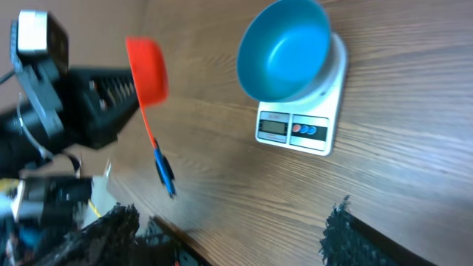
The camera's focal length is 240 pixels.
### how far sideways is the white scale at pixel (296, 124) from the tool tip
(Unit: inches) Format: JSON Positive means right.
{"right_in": 4.3}

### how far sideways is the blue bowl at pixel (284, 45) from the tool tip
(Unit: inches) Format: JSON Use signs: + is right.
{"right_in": 3.5}

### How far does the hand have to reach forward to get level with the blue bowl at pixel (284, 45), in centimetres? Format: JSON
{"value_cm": 39.4}

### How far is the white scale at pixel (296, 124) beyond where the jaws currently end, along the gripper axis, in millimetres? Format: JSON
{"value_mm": 322}

